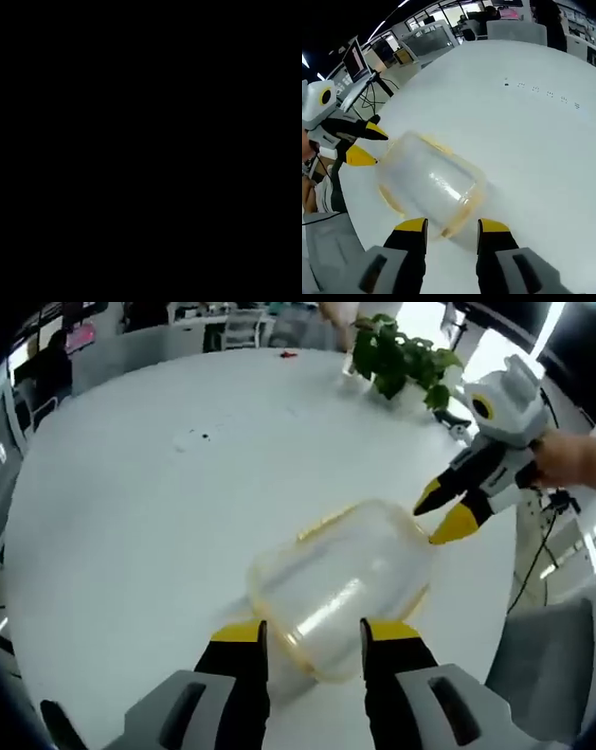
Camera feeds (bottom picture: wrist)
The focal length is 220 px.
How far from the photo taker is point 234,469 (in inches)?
12.44

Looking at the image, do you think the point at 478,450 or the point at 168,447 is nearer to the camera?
the point at 478,450

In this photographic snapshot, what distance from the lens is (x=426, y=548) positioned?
0.299m

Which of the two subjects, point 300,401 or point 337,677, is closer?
point 337,677

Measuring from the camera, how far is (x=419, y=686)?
4.7 centimetres

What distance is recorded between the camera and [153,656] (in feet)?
0.531

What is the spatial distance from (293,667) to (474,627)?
0.873 feet

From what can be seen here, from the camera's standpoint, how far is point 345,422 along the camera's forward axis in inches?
18.29

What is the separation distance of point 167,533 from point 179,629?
0.377ft

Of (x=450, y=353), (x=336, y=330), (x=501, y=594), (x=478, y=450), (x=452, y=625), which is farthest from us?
(x=336, y=330)

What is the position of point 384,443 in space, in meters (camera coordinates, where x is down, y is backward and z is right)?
(-0.182, -0.447, 0.190)

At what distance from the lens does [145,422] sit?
0.352 meters

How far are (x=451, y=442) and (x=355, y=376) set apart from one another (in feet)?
1.452

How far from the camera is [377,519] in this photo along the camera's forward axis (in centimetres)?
31.2

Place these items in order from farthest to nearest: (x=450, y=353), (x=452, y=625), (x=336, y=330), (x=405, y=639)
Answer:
(x=336, y=330) > (x=450, y=353) > (x=452, y=625) > (x=405, y=639)

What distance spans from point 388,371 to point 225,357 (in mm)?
584

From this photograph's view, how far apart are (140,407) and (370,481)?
0.543 metres

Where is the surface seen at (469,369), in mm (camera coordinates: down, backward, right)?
(-3418, -2893, 3681)

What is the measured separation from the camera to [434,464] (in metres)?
0.452

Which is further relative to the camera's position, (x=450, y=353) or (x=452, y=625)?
(x=450, y=353)

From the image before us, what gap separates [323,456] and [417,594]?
26.3cm

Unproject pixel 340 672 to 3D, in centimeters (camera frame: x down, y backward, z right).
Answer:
(14.8, -18.7, 3.9)

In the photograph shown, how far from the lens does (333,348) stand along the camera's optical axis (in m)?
1.057
